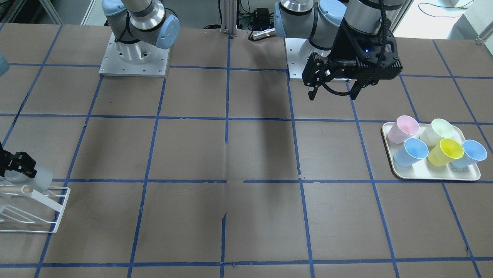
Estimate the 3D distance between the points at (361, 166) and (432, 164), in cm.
24.2
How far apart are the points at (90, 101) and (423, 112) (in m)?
1.258
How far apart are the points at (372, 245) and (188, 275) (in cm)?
52.4
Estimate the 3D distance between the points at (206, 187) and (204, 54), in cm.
59.0
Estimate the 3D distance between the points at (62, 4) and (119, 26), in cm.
224.7
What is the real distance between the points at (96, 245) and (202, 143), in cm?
42.2
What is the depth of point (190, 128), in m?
0.943
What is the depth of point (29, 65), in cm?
104.9
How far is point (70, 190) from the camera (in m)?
0.810
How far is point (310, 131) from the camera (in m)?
0.954
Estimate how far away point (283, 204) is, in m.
0.828
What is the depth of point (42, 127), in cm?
91.6
